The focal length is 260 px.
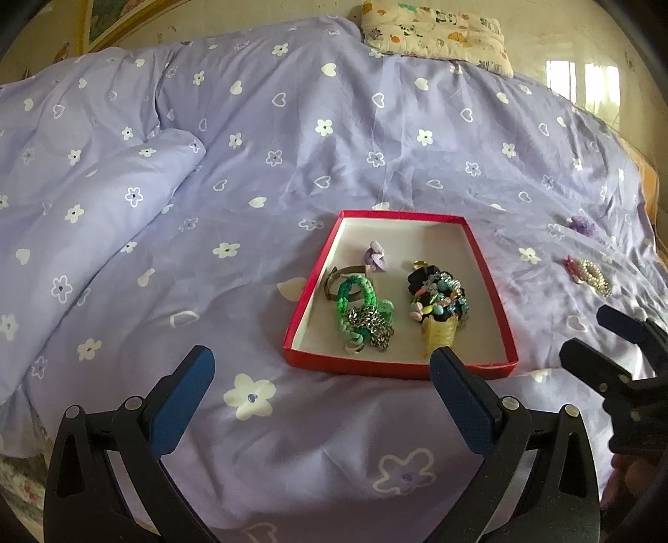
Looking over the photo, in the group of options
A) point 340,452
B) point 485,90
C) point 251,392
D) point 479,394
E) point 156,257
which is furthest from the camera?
point 485,90

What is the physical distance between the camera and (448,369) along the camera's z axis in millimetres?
89

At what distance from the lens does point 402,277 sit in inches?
12.50

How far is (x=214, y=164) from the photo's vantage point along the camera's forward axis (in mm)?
592

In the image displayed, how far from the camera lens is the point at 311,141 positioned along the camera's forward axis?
540mm

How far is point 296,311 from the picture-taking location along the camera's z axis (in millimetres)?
252

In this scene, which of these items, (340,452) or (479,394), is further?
(340,452)

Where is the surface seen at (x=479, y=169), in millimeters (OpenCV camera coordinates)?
(387, -259, 509)

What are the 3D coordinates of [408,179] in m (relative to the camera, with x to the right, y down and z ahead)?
(0.188, -0.207, 0.512)

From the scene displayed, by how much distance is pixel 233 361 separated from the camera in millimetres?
222

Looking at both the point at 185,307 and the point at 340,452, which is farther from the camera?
the point at 185,307

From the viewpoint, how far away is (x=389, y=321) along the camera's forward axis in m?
0.256

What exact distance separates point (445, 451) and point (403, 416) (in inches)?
1.63

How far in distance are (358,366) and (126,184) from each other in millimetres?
541

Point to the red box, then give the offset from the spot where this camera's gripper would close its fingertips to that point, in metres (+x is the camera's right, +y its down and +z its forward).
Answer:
(398, 368), offset (0.062, 0.040, 0.062)

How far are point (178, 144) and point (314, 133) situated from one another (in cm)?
35.8

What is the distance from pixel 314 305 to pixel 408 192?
1.118 feet

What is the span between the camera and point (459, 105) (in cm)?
48.2
